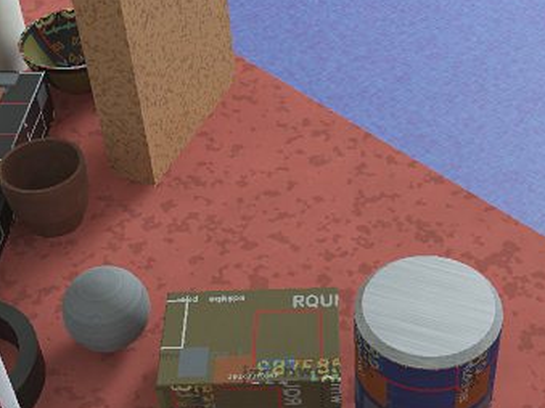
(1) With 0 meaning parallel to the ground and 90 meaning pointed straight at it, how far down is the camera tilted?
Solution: 43°
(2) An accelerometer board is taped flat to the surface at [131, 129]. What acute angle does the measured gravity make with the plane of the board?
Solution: 0°
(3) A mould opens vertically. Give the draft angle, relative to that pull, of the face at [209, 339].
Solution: 90°
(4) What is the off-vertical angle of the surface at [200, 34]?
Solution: 0°
